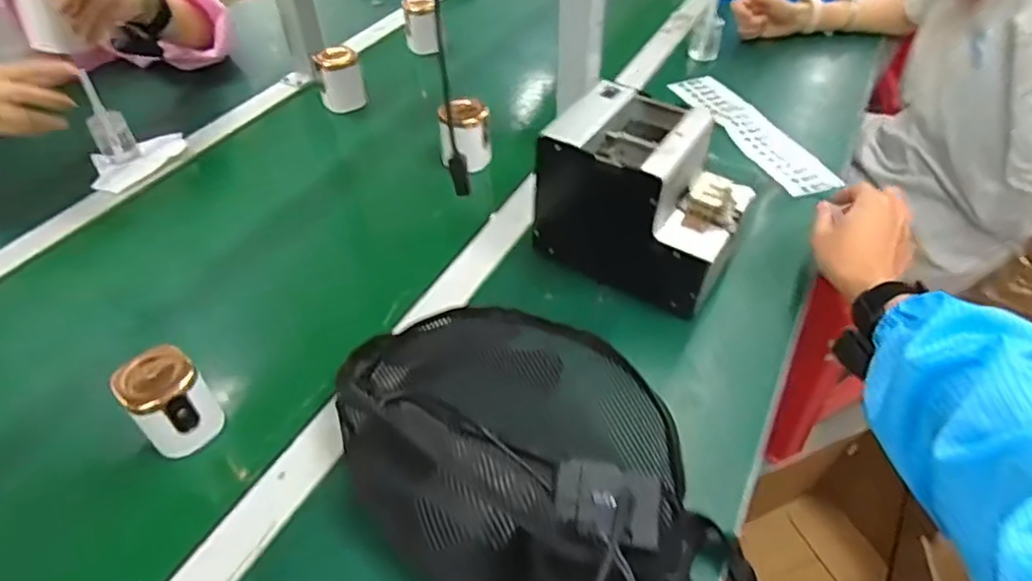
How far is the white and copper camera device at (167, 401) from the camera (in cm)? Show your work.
Edge pixels: (134, 356), (200, 449)
Actual size ≈ 9.0 cm
Size in the image = √((200 − 134)² + (449 − 356)²) = 114 px
Focal length ≈ 630 px
Distance = focal length × actual size / size in the image = 630 × 9.0 / 114 = 49.7 cm
